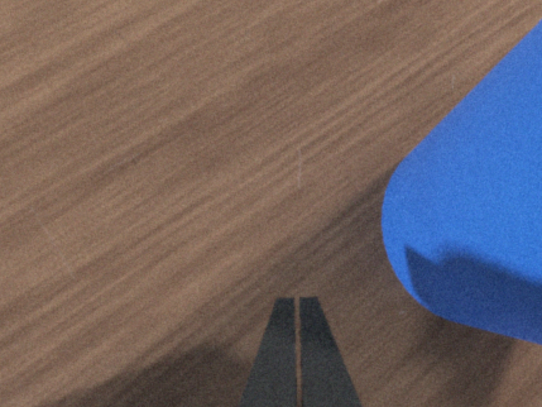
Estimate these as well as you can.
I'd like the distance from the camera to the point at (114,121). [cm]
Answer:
Depth: 15.3 cm.
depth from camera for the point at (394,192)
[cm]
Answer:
Roughly 15.6 cm.
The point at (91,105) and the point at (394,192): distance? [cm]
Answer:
Somewhere around 8.1 cm.
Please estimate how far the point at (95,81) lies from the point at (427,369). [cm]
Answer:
Around 11.6 cm, point to point.
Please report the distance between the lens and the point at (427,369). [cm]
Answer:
Roughly 16.0 cm from the viewpoint.
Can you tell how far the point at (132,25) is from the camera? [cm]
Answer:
Close to 15.9 cm.
